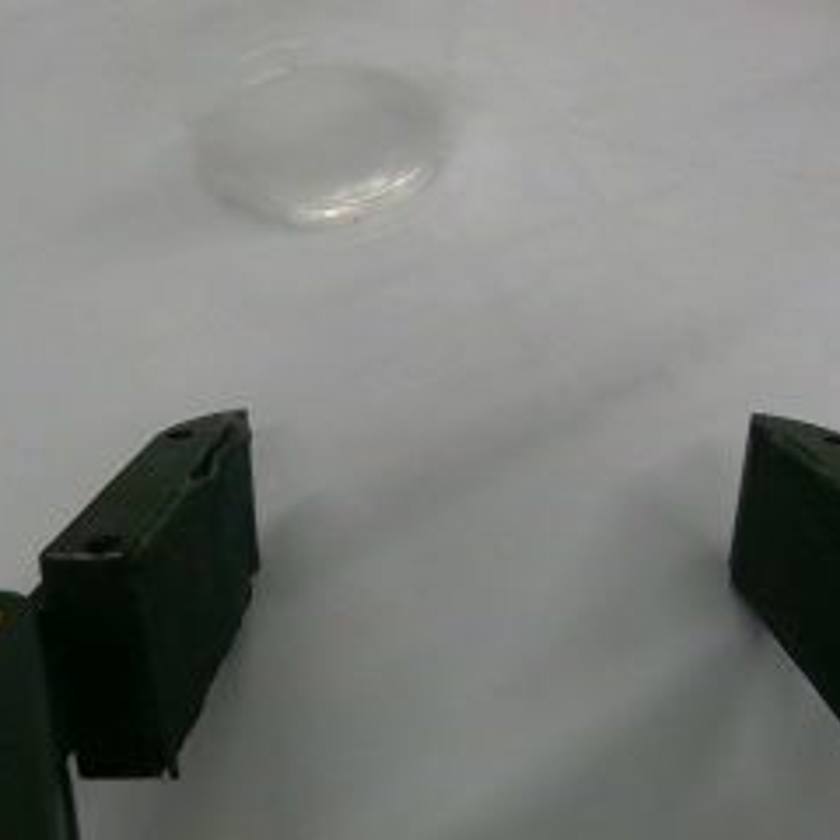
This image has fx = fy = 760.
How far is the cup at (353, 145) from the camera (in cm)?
15.4
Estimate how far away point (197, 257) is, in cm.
13.8
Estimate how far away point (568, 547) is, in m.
0.11
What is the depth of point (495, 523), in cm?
11.3
